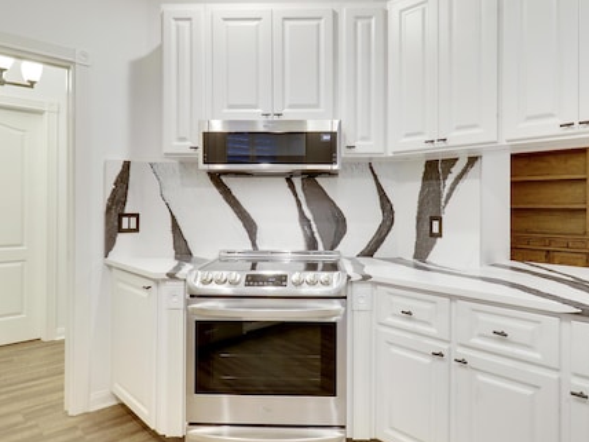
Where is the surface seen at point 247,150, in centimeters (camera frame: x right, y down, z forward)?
(-26, -38, 232)

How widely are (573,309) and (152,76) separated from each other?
2593 millimetres

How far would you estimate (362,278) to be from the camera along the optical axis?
2.02 meters

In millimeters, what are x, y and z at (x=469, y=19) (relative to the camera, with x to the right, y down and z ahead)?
(851, -974, 2020)

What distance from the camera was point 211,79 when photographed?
7.97 feet

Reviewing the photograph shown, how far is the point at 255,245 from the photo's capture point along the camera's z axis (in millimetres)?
2730

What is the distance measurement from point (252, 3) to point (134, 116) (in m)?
1.02

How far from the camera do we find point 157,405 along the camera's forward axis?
2142 mm

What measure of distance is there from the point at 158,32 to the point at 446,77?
1841mm

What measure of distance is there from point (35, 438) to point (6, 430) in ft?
0.71

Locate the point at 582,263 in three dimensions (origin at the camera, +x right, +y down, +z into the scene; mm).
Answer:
(2911, 428, 4215)

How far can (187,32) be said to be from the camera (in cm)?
242

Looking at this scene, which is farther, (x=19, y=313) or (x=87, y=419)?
(x=19, y=313)

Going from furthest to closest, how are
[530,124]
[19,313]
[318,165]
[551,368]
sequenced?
1. [19,313]
2. [318,165]
3. [530,124]
4. [551,368]

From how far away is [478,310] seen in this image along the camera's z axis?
5.46 ft

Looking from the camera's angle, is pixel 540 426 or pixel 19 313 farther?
pixel 19 313

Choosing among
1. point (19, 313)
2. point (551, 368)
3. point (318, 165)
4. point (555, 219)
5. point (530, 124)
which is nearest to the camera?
point (551, 368)

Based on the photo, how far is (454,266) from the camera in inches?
89.5

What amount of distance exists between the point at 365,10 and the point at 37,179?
3.13 meters

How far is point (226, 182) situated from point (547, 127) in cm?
180

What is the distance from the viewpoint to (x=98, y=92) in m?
2.60

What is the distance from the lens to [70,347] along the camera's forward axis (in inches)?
101

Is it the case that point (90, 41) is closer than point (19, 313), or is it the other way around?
point (90, 41)
